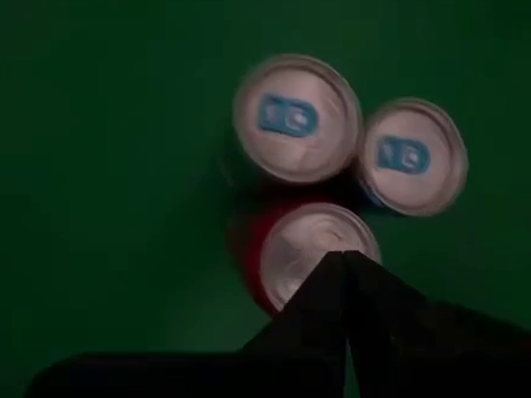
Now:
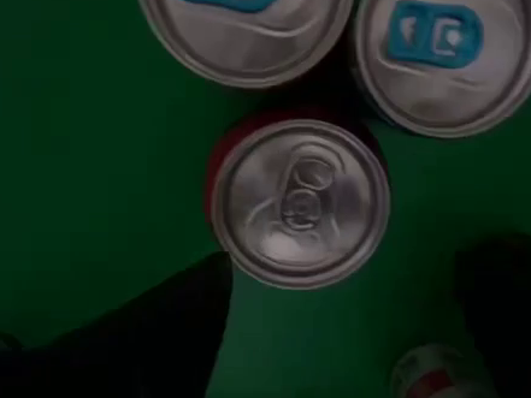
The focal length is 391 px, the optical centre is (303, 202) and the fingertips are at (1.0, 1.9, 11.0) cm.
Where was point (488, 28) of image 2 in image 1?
[432, 153]
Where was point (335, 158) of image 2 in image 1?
[341, 230]
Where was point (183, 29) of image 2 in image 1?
[261, 144]
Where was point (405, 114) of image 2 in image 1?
[389, 200]
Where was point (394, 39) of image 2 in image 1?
[380, 155]
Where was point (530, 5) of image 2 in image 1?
[453, 141]
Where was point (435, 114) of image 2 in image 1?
[407, 200]
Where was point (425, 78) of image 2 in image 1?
[400, 178]
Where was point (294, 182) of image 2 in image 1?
[314, 245]
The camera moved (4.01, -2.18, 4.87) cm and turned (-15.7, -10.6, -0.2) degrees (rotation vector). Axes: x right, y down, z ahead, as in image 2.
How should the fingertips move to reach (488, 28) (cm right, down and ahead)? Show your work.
Match in image 1: (432, 153)
Lens distortion: small
With the camera's turn undone = (432, 153) rotated by (15.7, 10.6, 0.2) degrees = (534, 28)
Disparity in x = 534 - 488 = 46 px
Pixels from centre = 534 - 303 = 231 px
Depth = (focal length * move right - pixels from centre * move ahead) / disparity = (391 * 4.01 - 231 * 4.87) / 46 = (1567.91 - 1124.97) / 46 = 442.94 / 46 = 9.6 cm
Right of the camera = (x - centre x) * depth / focal length = (488 - 303) * 9.6 / 391 = 4.5 cm
Down from the camera = (y - centre y) * depth / focal length = (28 - 202) * 9.6 / 391 = -4.3 cm
From the fingertips = (right, down, depth) - fingertips = (4.5, -4.3, 9.6) - (1.0, 1.9, 11.0) = (3.5, -6.2, -1.4) cm
Between the fingers? no
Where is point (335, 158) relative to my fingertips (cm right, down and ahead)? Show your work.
Match in image 1: (341, 230)
Lens distortion: small
With the camera's turn undone = (341, 230) rotated by (15.7, 10.6, 0.2) degrees = (418, 121)
Disparity in x = 418 - 335 = 83 px
Pixels from centre = 418 - 303 = 115 px
Depth = (focal length * move right - pixels from centre * move ahead) / disparity = (391 * 4.01 - 115 * 4.87) / 83 = (1567.91 - 560.05) / 83 = 1007.86 / 83 = 12.1 cm
Right of the camera = (x - centre x) * depth / focal length = (335 - 303) * 12.1 / 391 = 1.0 cm
Down from the camera = (y - centre y) * depth / focal length = (158 - 202) * 12.1 / 391 = -1.4 cm
From the fingertips = (right, down, depth) - fingertips = (1.0, -1.4, 12.1) - (1.0, 1.9, 11.0) = (0.0, -3.3, 1.1) cm
Between the fingers? no
